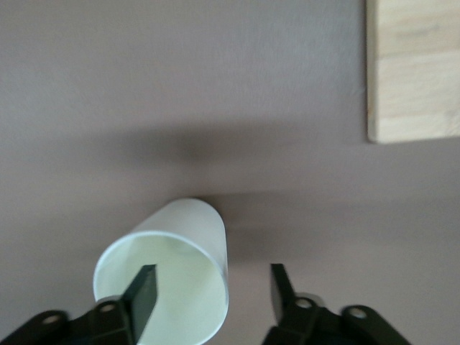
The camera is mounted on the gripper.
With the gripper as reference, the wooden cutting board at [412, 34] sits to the right.
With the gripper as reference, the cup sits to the left.
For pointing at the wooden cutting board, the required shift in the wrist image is up.
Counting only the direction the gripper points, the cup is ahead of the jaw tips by 5.1 cm.
